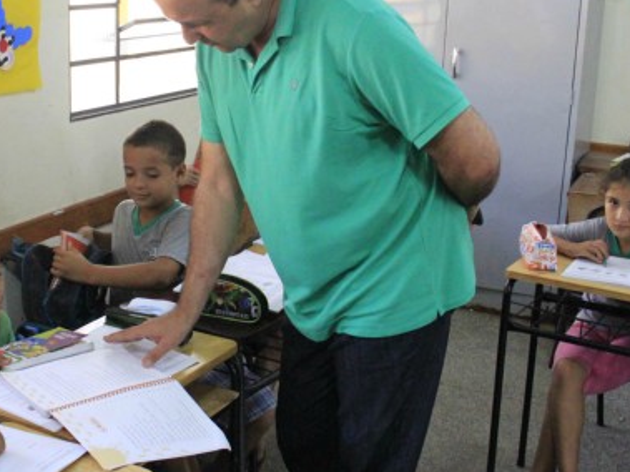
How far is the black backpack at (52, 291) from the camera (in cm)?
293.2
